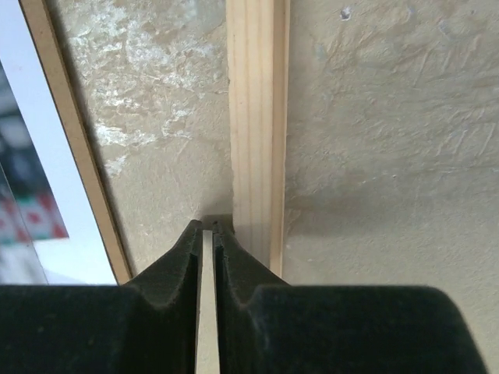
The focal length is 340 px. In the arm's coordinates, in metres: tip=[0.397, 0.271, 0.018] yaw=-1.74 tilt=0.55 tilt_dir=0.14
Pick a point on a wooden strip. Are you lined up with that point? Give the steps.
Wooden strip: pixel (256, 19)
Spot straight below the gripper: (208, 224)
Error right in the picture ≈ 0.018 m
Error up in the picture ≈ 0.081 m
Picture right, in the arm's axes = (cos(yaw), sin(yaw)) = (cos(-1.74), sin(-1.74)) = (-0.168, -0.986)
Picture up, in the arm's axes = (-sin(yaw), cos(yaw)) = (0.986, -0.168)
Move = error right × picture right + error up × picture up = 0.018 × (-0.168, -0.986) + 0.081 × (0.986, -0.168) = (0.077, -0.031) m
Goal = tip + move = (0.397, 0.271) + (0.077, -0.031) = (0.474, 0.240) m
Length of the move = √(0.077² + (-0.031)²) = 0.083 m
Lined up (within 0.02 m)? 0.083 ≥ 0.02, so no
